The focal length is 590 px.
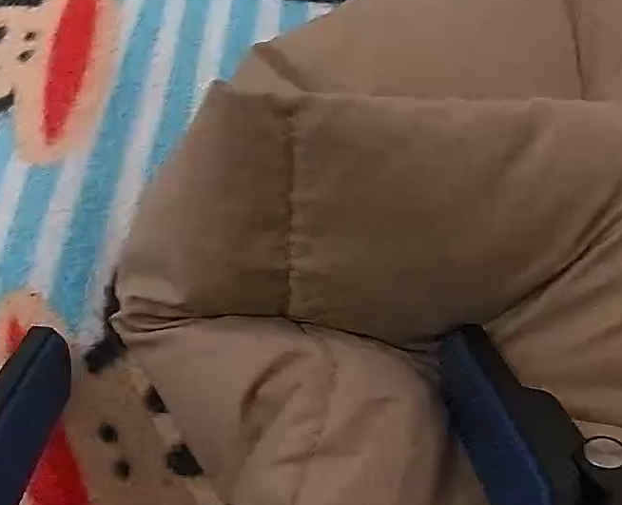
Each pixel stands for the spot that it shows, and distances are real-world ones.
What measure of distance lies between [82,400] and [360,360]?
6.0 cm

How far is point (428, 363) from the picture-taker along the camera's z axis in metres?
0.118

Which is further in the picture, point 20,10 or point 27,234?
point 20,10

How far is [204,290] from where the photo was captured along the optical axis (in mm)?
109

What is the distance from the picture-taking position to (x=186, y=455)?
0.381 ft

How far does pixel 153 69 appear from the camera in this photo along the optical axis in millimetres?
155

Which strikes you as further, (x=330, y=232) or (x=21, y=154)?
(x=21, y=154)

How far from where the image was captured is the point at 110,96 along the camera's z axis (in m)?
0.150

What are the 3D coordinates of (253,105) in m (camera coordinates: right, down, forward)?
(-0.009, -0.025, 0.096)

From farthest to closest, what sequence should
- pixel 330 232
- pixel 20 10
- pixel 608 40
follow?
pixel 20 10 → pixel 608 40 → pixel 330 232

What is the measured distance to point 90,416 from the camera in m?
0.117

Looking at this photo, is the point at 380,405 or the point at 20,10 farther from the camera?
the point at 20,10

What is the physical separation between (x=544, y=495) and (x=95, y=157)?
126 millimetres

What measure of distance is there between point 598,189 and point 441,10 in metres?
0.058

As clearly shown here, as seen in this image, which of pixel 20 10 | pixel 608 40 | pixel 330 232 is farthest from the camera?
pixel 20 10

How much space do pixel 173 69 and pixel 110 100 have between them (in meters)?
0.020

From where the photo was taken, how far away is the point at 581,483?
7.2cm

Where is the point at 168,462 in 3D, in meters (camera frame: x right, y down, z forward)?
(-0.028, 0.044, 0.115)

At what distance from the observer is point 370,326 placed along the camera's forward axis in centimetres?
11.3

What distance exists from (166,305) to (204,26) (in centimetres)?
9.2

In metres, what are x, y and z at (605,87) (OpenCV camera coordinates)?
(0.069, -0.036, 0.121)

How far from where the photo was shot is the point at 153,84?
6.03 inches

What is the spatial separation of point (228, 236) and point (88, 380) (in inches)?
1.90
